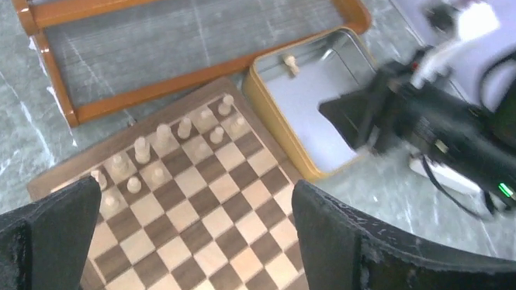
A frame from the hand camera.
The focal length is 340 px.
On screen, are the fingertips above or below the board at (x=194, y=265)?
Above.

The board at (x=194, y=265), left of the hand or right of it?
Left.

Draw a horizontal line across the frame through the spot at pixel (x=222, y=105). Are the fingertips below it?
Yes.

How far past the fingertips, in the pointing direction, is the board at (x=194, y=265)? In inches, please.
2.0 inches.

